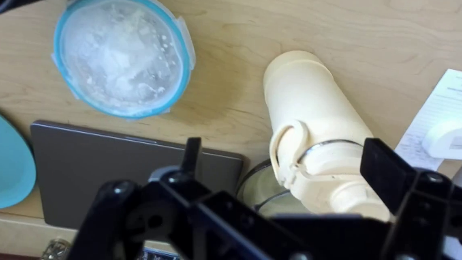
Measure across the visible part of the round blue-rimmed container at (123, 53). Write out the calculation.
True span ≈ 16.1 cm
Opposite edges: (58, 20), (186, 84)
Span in pixels = √((186 - 58)² + (84 - 20)²) = 143 px
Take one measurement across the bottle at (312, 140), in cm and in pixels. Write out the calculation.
True span ≈ 9.2 cm
Opposite edges: (269, 149), (369, 129)
Span in pixels = √((369 - 269)² + (149 - 129)²) = 102 px
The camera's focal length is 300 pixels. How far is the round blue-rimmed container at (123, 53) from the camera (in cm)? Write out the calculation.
Depth = focal length · true span / span in pixels = 300 · 16.1 / 143 = 33.8 cm
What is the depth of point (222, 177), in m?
0.530
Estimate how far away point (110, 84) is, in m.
0.382
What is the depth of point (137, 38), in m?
0.349
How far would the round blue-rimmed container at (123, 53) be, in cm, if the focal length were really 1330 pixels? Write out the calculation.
Depth = focal length · true span / span in pixels = 1330 · 16.1 / 143 = 149.7 cm
